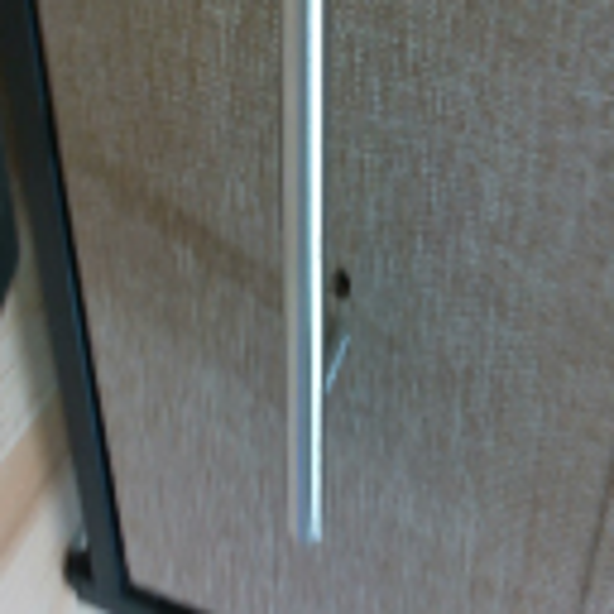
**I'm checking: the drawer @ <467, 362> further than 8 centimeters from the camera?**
Yep

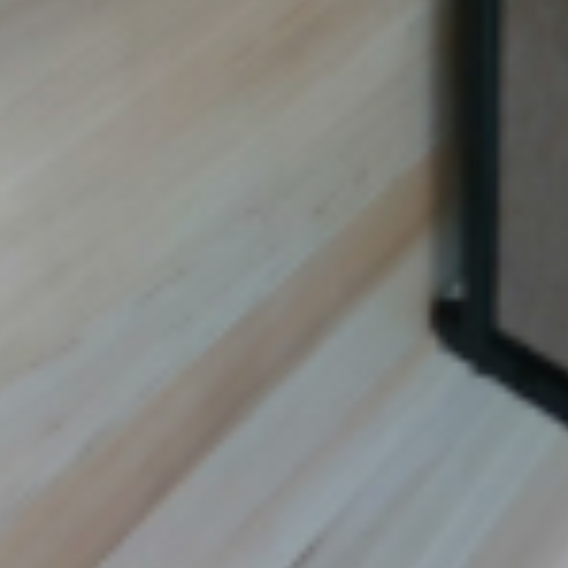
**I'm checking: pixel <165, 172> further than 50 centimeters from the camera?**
Nope

